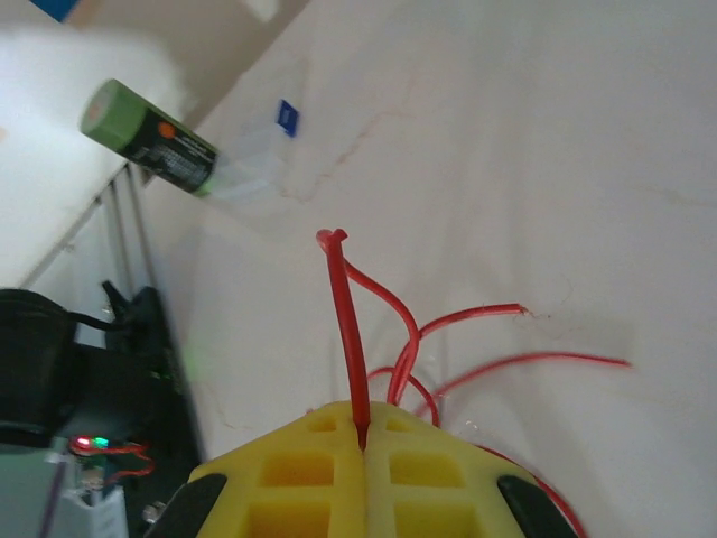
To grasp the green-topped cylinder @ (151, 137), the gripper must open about 5cm.
